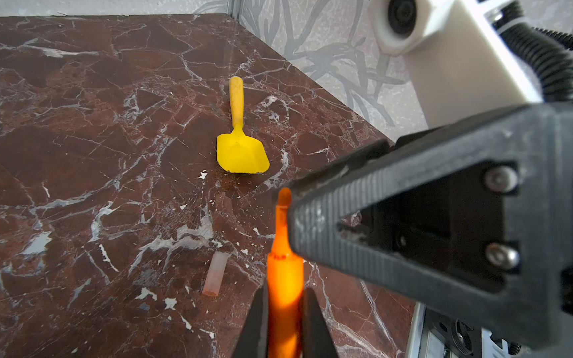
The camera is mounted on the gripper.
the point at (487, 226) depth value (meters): 0.069
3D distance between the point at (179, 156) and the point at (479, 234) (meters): 0.312
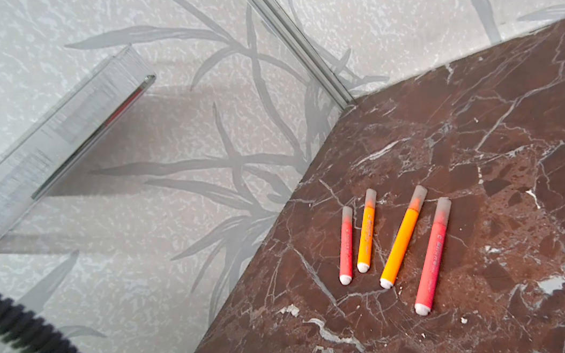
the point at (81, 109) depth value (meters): 0.578
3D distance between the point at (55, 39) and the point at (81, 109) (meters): 0.169
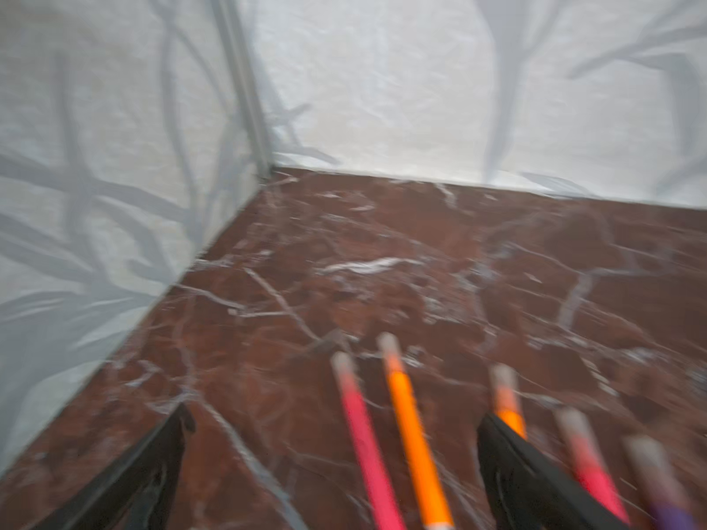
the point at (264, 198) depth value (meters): 0.467
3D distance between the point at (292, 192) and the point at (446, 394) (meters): 0.352
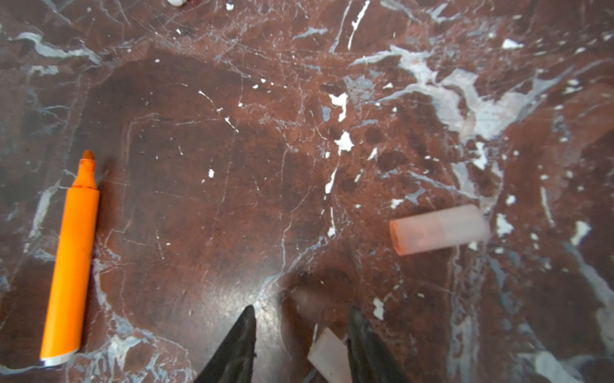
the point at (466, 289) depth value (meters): 0.098
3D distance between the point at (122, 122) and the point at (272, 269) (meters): 0.150
